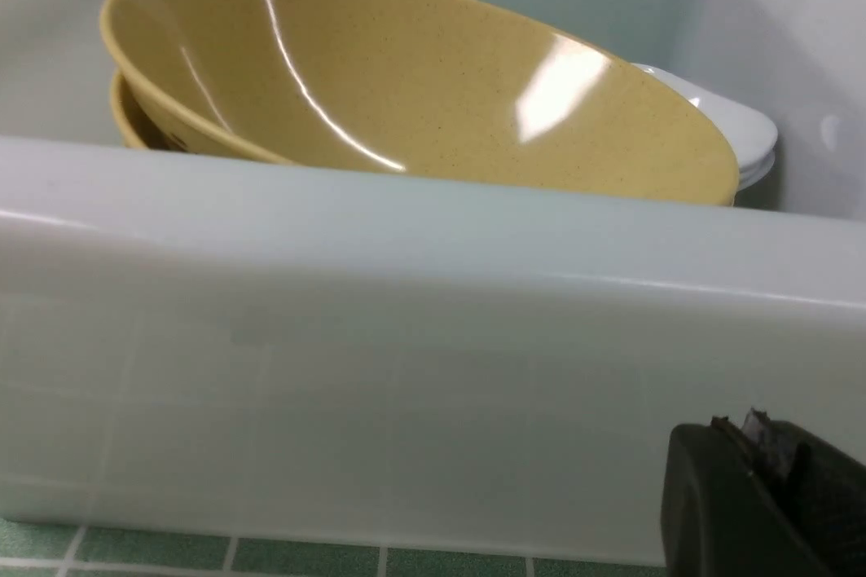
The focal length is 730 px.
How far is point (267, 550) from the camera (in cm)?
23.9
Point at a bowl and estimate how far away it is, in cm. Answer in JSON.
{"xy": [416, 82], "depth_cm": 35.3}
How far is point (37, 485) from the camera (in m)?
0.21
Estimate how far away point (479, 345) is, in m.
0.14
